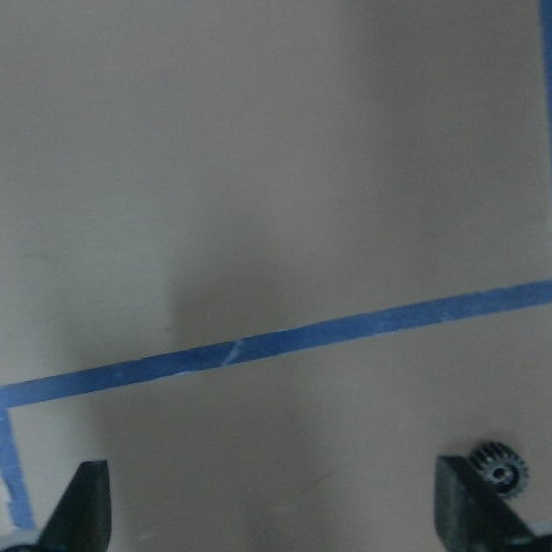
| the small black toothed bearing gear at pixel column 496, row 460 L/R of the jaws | right |
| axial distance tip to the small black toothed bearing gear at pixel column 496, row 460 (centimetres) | 6.1 |
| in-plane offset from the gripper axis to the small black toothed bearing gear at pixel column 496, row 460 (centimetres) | 10.0 to the right, then 2.6 down |
